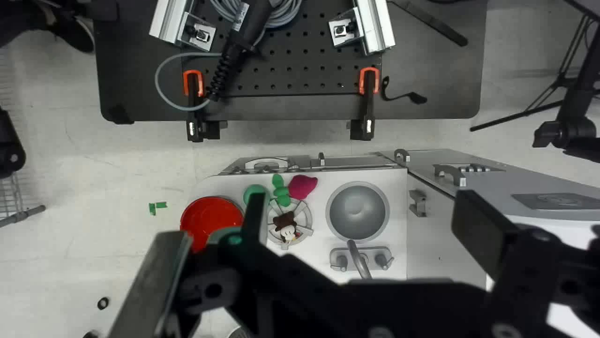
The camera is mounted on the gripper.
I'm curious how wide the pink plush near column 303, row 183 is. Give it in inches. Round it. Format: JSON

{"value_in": 3}

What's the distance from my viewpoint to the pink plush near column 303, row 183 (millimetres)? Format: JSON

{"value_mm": 850}

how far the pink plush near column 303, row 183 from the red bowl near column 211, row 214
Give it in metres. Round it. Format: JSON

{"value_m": 0.25}

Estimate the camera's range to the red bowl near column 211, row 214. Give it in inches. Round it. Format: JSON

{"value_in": 34}

